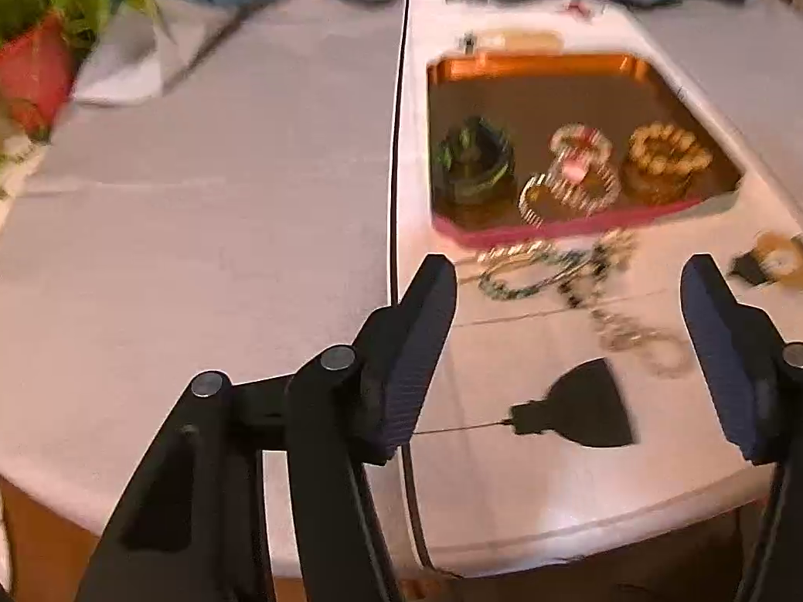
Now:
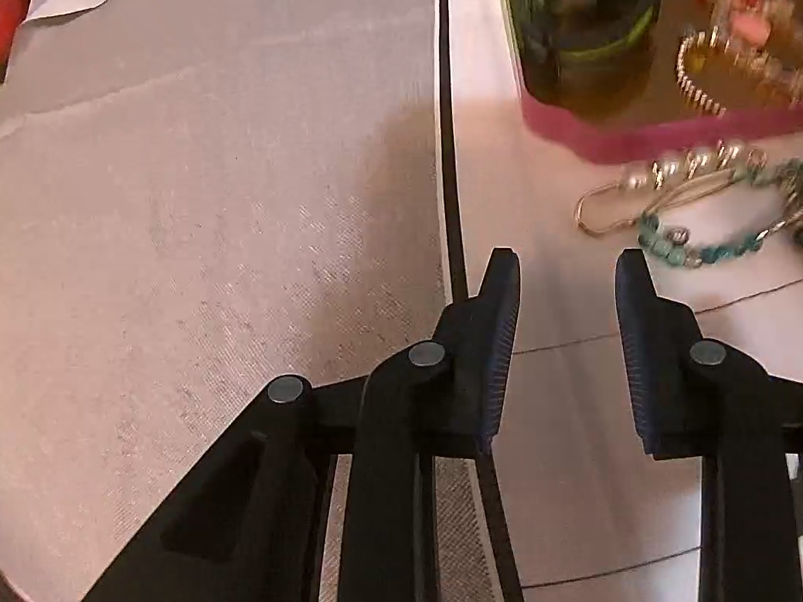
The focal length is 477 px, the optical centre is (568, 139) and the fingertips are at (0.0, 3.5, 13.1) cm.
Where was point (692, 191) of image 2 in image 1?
[512, 263]
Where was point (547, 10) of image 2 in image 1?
[453, 162]
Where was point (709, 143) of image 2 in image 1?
[524, 240]
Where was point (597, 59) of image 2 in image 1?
[472, 194]
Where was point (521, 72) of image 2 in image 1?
[431, 201]
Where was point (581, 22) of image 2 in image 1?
[474, 168]
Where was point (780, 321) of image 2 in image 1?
[544, 329]
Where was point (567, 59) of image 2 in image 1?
[457, 194]
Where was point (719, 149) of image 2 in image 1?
[528, 244]
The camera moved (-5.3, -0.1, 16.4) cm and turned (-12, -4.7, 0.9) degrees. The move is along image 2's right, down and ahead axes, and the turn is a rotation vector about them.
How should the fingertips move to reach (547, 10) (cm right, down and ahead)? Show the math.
Match in image 1: (453, 162)
Lens distortion: too large to triangulate
Depth: about 19.5 cm
Right of the camera = (x - centre x) * depth / focal length = (547 - 568) * 19.5 / 477 = -0.9 cm
Down from the camera = (y - centre y) * depth / focal length = (10 - 139) * 19.5 / 477 = -5.3 cm
From the fingertips = (right, down, depth) - fingertips = (-0.9, -5.3, 19.5) - (0.0, 3.5, 13.1) = (-0.9, -8.8, 6.4) cm
Is that point where the fingertips would close? no
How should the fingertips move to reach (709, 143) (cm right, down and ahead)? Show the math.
Match in image 1: (524, 240)
Lens distortion: small
With the camera's turn undone = (524, 240) rotated by (12, 4.7, -0.9) degrees = (565, 139)
Parallax in x = 565 - 709 = -144 px
Pixels from centre = 565 - 568 = -3 px
Depth = (focal length * move right - pixels from centre * move ahead) / parallax = (477 * (-5.3) - (-3) * 16.4) / (-144) = (-2528.1 - (-49.2)) / (-144) = -2478.9 / (-144) = 17.2 cm
Right of the camera: about 5.3 cm
Down from the camera: about 0.1 cm
From the fingertips = (right, down, depth) - fingertips = (5.3, 0.1, 17.2) - (0.0, 3.5, 13.1) = (5.3, -3.4, 4.1) cm
Is that point where the fingertips would close? no
